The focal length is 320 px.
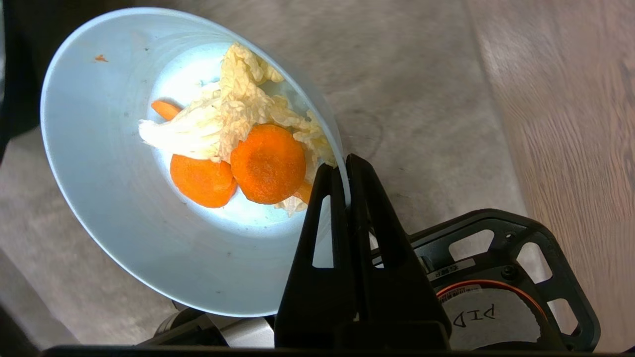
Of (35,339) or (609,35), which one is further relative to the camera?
(35,339)

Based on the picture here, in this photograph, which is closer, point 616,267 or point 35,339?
point 616,267

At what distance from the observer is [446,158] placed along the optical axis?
2.373 ft

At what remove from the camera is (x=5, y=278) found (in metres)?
1.03

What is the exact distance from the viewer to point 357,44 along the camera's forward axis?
0.69 metres

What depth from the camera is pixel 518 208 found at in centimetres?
74.3

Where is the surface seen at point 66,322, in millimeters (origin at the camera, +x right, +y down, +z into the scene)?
(-857, 482, 1065)

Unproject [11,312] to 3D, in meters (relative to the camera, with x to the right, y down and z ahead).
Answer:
(-1.061, 0.455, 1.085)

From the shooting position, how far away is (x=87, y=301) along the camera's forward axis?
1020mm

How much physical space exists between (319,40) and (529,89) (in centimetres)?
45.4

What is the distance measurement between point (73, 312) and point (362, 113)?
1.14 metres

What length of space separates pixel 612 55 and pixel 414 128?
396 mm

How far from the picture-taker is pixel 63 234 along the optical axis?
0.94 m

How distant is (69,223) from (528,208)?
123.0 centimetres

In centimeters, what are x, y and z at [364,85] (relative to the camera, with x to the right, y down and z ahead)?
(10.0, -21.2, 71.8)

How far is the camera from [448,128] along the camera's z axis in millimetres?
700

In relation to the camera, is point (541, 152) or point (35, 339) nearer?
point (541, 152)

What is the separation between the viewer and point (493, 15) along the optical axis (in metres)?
0.62

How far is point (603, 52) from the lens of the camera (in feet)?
2.03

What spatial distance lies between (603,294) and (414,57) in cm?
76.0

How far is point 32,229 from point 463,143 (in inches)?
48.82
